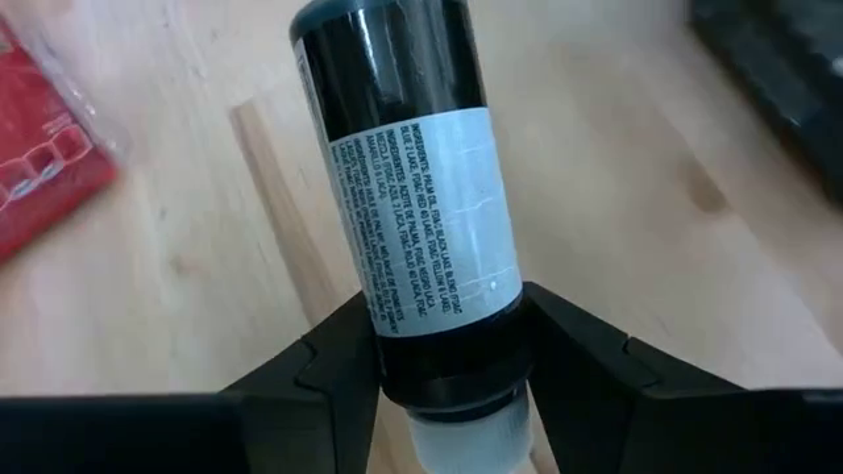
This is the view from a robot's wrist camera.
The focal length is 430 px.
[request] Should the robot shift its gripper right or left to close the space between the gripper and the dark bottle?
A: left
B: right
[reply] A
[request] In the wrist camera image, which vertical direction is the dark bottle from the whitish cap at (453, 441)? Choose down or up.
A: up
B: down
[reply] A
